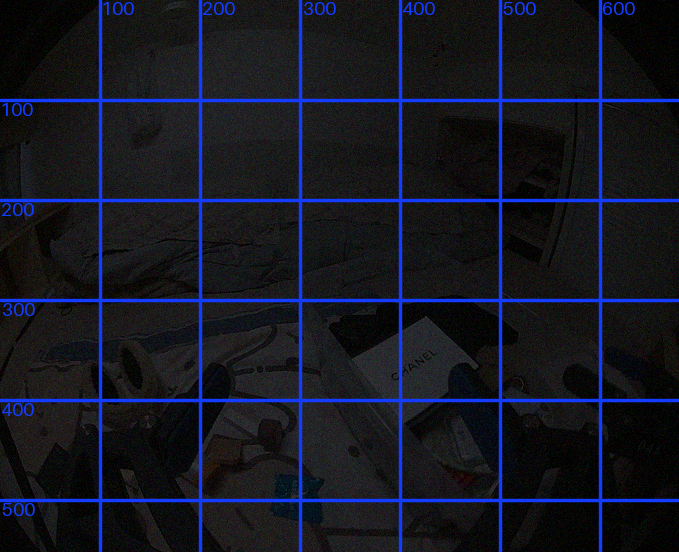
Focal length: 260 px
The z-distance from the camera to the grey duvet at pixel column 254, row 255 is 0.711m.
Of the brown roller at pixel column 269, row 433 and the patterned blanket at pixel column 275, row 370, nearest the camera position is the brown roller.
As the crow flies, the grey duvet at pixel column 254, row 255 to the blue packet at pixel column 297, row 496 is 0.614m.
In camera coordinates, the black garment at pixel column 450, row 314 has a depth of 0.322m.
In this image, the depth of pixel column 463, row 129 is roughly 1.208m.
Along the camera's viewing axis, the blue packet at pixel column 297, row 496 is 0.245m out.
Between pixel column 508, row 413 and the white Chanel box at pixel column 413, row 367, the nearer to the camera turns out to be pixel column 508, row 413.
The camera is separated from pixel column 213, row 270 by 0.669m.
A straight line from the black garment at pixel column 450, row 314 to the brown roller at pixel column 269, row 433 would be 0.290m long.
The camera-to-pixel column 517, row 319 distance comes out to 0.296m.
